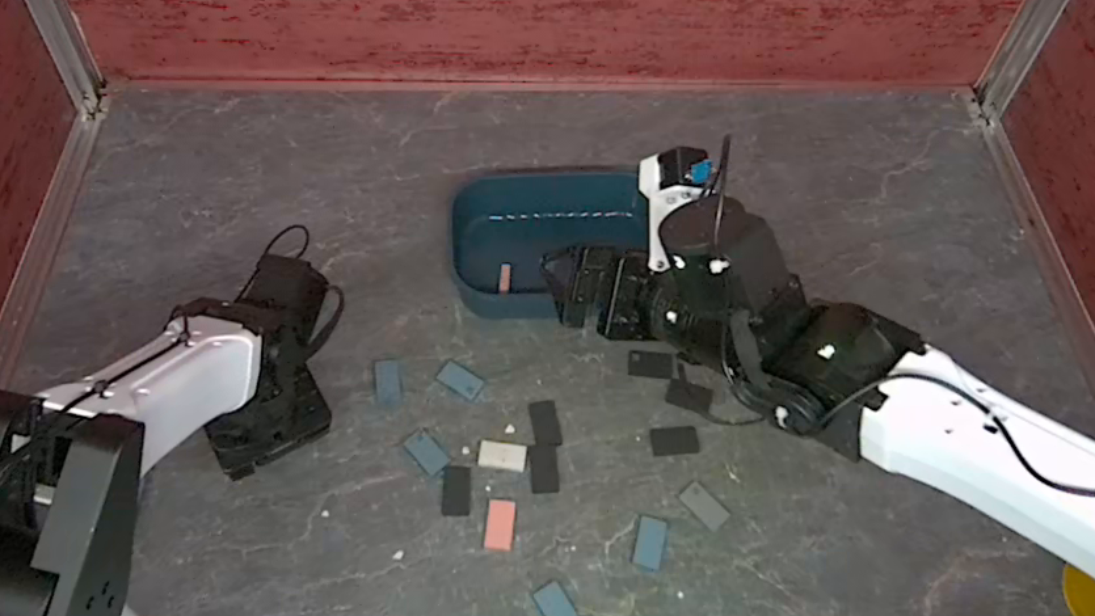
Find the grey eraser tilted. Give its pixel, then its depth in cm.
(694, 497), 89.1 cm
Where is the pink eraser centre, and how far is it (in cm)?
(501, 514), 88.1 cm
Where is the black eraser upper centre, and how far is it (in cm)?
(543, 414), 94.8 cm
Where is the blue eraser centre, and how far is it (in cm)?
(426, 454), 91.7 cm
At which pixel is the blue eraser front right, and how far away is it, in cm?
(652, 535), 86.6 cm
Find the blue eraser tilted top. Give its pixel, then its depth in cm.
(458, 378), 96.9 cm
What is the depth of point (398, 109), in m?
1.217
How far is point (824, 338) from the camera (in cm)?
57.0
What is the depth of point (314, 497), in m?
0.894
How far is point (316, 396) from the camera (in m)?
0.856
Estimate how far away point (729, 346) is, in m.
0.591
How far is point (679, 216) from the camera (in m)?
0.616
